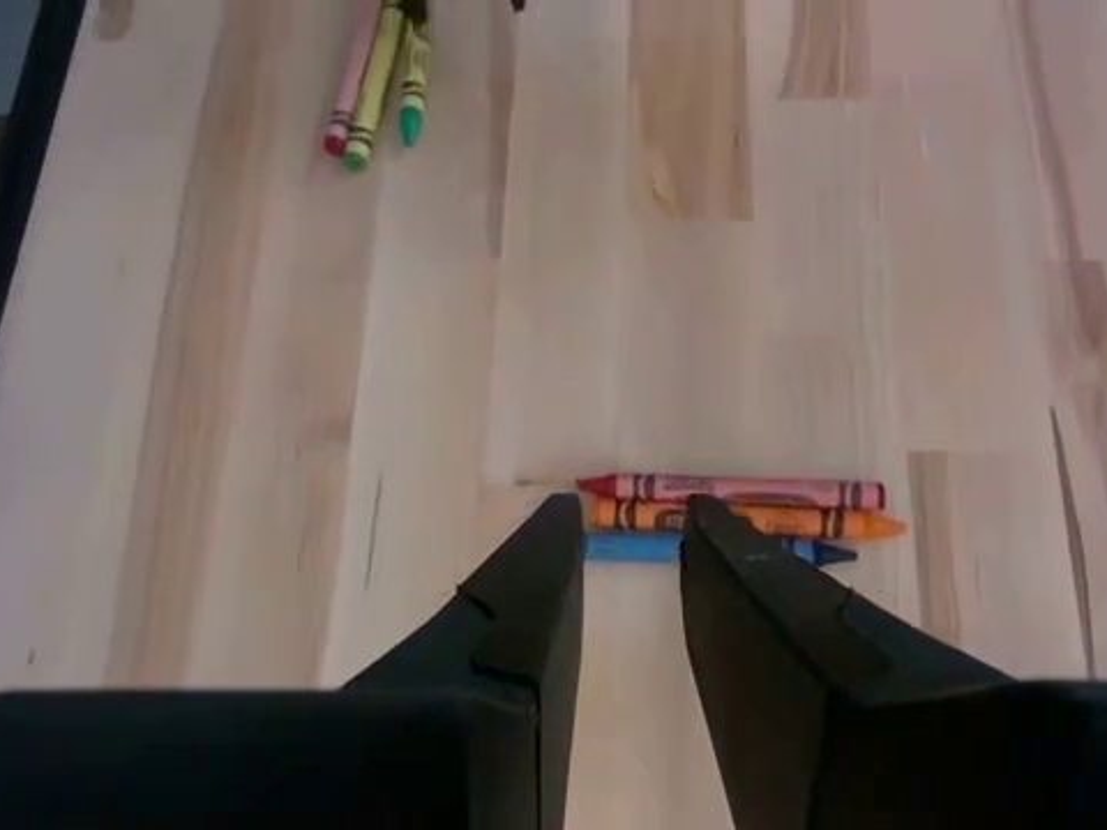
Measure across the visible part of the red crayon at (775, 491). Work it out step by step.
True size ≈ 9.0 cm
Endpoints: (579, 483), (884, 496)
Size in the image = √((884 - 579)² + (496 - 483)²) = 305 px
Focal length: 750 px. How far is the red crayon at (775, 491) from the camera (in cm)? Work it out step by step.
Depth = focal length · true size / size in the image = 750 · 9.0 / 305 = 22.1 cm
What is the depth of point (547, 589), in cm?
7.5
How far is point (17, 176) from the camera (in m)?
0.29
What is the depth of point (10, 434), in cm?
26.1
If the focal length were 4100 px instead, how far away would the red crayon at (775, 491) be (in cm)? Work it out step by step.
Depth = focal length · true size / size in the image = 4100 · 9.0 / 305 = 121.0 cm
